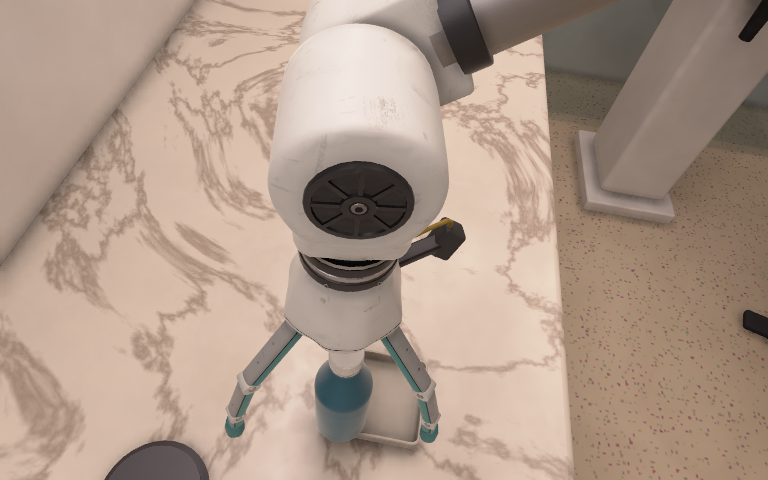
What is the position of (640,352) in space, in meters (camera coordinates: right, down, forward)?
(0.870, 0.382, 1.695)

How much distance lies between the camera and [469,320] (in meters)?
0.672

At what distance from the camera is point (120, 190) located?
743mm

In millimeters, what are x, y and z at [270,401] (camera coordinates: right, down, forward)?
(-133, 189, 583)

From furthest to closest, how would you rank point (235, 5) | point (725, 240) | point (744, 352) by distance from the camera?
point (725, 240) → point (744, 352) → point (235, 5)

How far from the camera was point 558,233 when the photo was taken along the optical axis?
197.1 cm

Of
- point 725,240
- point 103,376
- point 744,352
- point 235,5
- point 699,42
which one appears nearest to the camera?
point 103,376

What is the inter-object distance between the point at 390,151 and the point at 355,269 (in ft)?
0.294

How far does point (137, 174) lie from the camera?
76.5 cm

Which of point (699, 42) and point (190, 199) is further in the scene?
point (699, 42)

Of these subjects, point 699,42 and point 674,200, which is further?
point 674,200

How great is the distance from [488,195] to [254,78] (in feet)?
1.584

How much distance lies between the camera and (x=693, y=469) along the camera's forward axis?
1482 mm

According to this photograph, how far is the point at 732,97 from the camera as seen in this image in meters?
1.626

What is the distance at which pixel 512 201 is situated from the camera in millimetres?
807

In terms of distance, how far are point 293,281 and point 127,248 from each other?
47.8cm

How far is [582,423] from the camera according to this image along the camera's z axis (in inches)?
60.30

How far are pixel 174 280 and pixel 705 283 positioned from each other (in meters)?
1.943

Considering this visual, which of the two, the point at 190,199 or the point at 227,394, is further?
the point at 190,199

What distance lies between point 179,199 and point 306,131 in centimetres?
62.3

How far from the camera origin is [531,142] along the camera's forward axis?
35.30 inches

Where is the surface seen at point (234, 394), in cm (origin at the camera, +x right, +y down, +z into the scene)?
(-11.4, 11.7, 37.9)

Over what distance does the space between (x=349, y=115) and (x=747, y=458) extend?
1878 mm
